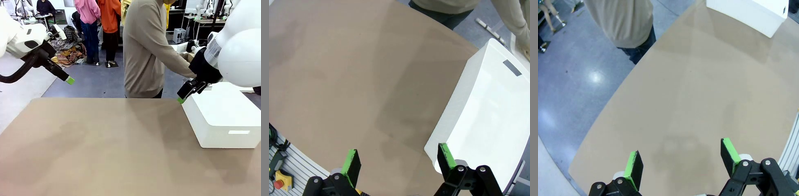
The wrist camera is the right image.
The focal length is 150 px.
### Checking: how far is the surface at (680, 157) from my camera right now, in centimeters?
42.0

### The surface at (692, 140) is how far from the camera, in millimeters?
431

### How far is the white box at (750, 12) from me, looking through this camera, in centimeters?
44.9

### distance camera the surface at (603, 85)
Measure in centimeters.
156.5

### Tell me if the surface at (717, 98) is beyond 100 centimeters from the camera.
no

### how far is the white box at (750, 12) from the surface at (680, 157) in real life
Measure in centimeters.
59.2

